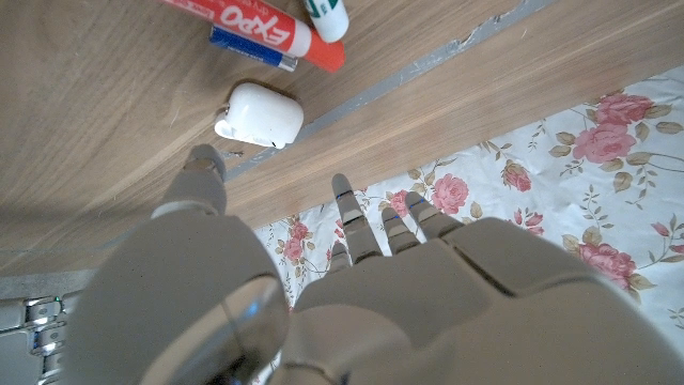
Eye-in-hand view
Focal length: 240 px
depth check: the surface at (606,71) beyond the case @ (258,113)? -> yes
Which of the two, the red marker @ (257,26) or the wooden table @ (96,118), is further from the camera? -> the wooden table
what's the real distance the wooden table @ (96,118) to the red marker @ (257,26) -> 0.143 meters
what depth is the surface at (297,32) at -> 0.129 meters
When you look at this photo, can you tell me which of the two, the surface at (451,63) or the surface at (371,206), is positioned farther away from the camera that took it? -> the surface at (371,206)
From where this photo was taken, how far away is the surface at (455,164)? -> 0.425 meters
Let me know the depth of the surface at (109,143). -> 0.195 meters
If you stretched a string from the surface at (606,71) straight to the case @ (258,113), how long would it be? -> 0.394 meters
